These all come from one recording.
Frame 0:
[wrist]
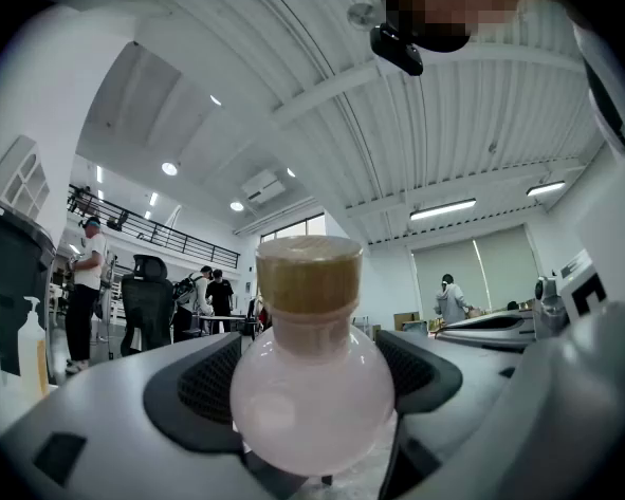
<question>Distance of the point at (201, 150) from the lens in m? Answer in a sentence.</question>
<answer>I'd say 4.30 m.</answer>
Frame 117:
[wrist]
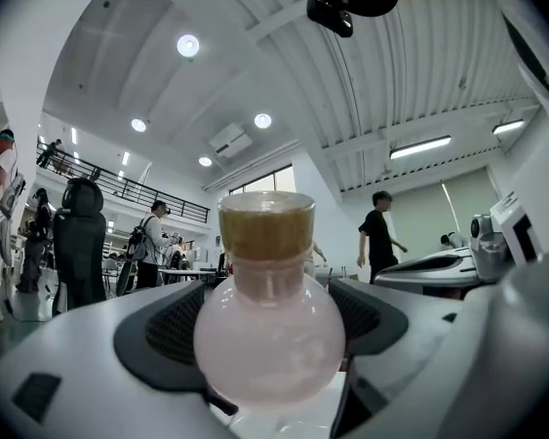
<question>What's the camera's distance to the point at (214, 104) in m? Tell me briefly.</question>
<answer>Approximately 3.80 m.</answer>
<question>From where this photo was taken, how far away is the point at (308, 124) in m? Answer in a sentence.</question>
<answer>I'd say 1.59 m.</answer>
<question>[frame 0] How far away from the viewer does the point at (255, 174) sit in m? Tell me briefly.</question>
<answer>Estimated at 5.51 m.</answer>
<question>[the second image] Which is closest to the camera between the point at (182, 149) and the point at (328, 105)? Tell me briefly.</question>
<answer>The point at (328, 105), I think.</answer>
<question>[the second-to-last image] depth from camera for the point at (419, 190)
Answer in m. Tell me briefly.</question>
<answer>Estimated at 2.24 m.</answer>
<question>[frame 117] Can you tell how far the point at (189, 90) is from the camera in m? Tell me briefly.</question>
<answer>About 3.22 m.</answer>
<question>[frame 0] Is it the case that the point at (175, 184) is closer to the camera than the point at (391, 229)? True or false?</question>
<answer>false</answer>
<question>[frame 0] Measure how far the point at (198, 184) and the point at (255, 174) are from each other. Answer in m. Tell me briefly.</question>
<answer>roughly 2.55 m</answer>
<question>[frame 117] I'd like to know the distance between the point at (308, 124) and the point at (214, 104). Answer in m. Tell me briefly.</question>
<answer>Roughly 4.15 m in a straight line.</answer>
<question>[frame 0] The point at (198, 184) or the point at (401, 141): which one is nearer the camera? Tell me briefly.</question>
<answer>the point at (401, 141)</answer>
